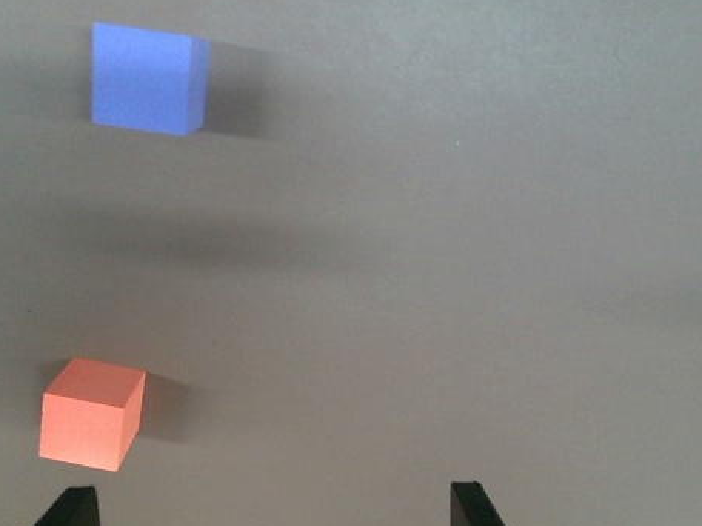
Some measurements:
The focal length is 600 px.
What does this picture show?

It shows a blue block and an orange-red block on a plain grey surface, with two dark gripper fingertips at the bottom edge.

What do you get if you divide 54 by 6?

It's 9.

When you look at this picture and think about how far things are from the camera, which would you say is nearer, the orange block at (x=93, y=412) or the point at (x=145, y=74)? Answer in a sentence.

It's the point at (x=145, y=74).

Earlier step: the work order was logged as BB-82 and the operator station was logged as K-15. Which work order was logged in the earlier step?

The work order was BB-82.

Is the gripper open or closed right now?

The gripper is open.

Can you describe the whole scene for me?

A plain grey surface fills the view, with a blue block near the top left and an orange-red block near the lower left, both casting soft shadows. Two dark gripper fingertips poke in, spread apart, along the bottom edge. The right side of the surface is empty.

